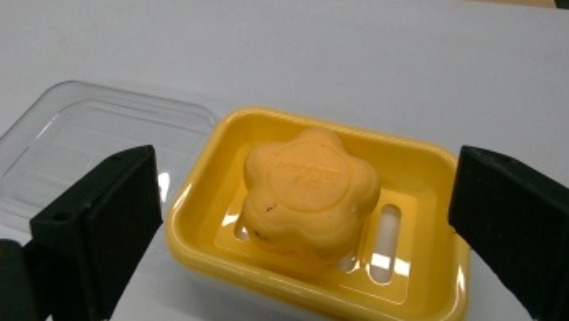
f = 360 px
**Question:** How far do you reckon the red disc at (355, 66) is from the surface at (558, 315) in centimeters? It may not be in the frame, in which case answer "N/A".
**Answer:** N/A

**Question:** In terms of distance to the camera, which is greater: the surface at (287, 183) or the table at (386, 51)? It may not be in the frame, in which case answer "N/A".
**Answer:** The table at (386, 51)

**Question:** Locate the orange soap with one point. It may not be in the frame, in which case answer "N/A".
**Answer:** (312, 191)

